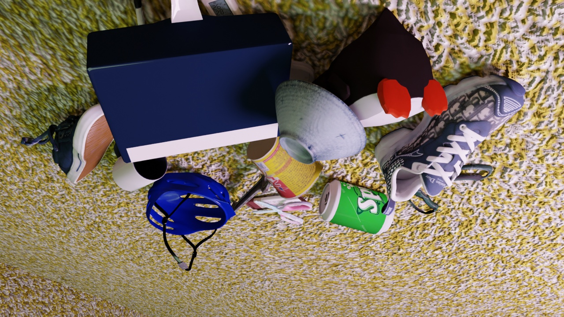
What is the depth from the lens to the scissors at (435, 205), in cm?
79.8
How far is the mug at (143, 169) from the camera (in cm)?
86.5
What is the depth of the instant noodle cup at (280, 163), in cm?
72.8
